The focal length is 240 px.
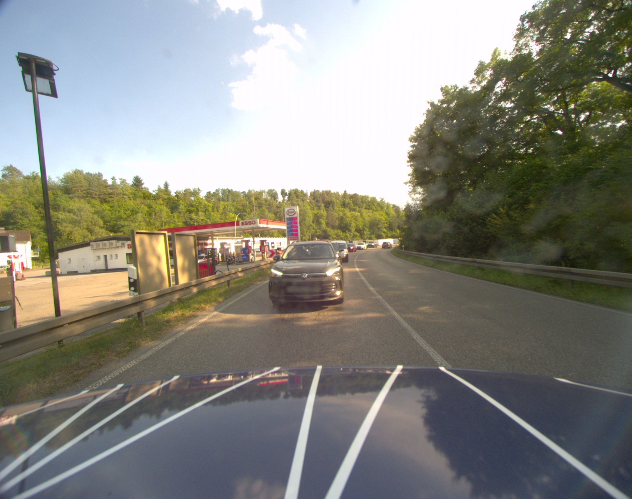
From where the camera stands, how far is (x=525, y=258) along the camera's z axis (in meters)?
9.96

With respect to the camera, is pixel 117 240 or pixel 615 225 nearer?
pixel 615 225

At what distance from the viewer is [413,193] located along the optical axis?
45.4 metres

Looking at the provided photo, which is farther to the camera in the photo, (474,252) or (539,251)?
(474,252)

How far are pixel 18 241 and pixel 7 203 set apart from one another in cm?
3014

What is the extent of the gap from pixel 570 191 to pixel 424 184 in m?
17.4

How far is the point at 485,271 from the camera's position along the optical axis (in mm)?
10046

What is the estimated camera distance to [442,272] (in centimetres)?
1281

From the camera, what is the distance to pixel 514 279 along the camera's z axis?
792cm

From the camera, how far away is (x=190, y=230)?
3155cm

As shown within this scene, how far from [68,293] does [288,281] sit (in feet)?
58.5

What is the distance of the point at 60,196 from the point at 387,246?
105 m

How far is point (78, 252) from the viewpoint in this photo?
34358 mm

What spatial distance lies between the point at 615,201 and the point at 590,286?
2.97 meters

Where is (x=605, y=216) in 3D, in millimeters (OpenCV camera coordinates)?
(8046, -918, 6451)

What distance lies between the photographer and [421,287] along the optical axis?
8.31 m

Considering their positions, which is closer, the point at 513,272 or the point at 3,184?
the point at 513,272

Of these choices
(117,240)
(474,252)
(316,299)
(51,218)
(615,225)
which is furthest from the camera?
(51,218)

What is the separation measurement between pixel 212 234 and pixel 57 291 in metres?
20.8

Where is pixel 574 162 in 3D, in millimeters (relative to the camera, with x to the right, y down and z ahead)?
(15210, -5134, 13632)

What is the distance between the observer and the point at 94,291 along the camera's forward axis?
15.5 meters

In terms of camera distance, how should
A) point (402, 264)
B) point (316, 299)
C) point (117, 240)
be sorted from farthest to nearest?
point (117, 240), point (402, 264), point (316, 299)

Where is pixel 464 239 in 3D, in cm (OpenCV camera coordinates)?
(923, -61, 1460)
